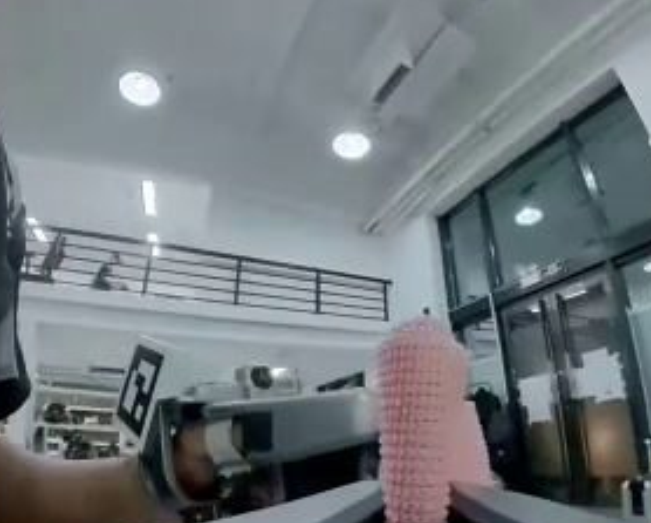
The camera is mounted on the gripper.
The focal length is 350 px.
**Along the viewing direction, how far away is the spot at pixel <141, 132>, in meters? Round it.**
Around 5.80 meters.

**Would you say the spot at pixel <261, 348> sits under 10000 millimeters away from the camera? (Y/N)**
Y

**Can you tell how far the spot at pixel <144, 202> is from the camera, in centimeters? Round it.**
About 560 centimeters from the camera.

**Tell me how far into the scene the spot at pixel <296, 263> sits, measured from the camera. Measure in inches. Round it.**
Roughly 243 inches.

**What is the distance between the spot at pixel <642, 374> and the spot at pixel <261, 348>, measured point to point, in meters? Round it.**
That's roughly 4.98 meters.

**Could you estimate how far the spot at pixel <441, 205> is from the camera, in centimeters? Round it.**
592 centimeters from the camera.

